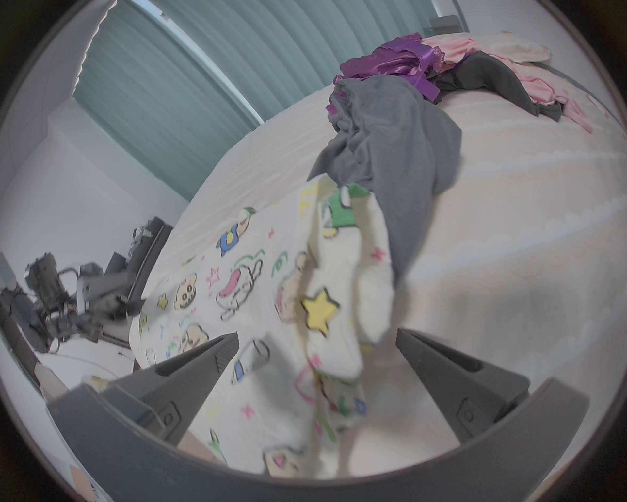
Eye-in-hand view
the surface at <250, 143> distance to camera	70 cm.
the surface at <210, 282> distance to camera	15 cm.
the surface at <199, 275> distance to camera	17 cm.
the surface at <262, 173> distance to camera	35 cm.
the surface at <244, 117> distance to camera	121 cm.
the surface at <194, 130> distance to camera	126 cm.
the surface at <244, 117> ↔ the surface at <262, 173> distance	143 cm.
